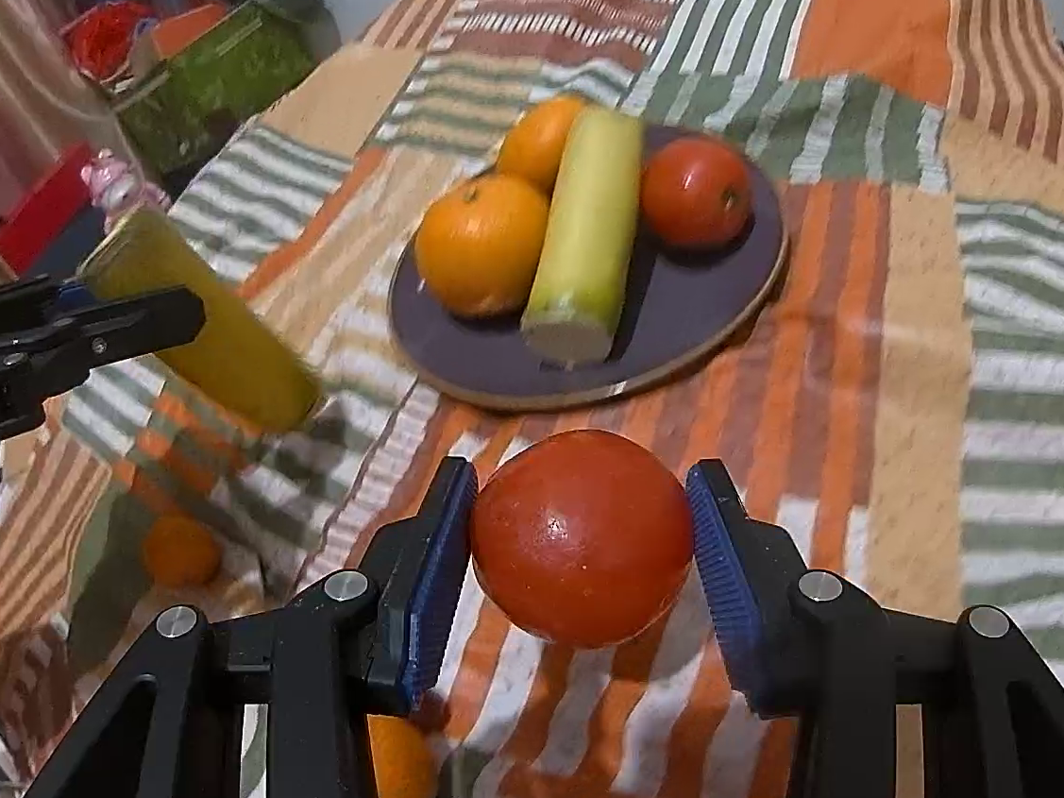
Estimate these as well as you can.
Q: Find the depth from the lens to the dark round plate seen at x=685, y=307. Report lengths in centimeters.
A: 23.4 centimeters.
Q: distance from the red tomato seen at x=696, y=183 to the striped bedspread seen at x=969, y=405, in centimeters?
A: 14.0 centimeters.
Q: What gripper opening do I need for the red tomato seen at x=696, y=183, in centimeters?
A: 4.8 centimeters.
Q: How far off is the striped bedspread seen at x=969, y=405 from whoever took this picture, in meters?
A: 0.171 meters.
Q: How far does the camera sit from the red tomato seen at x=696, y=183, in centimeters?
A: 23.5 centimeters.
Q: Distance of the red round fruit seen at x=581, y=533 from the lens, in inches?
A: 3.8 inches.
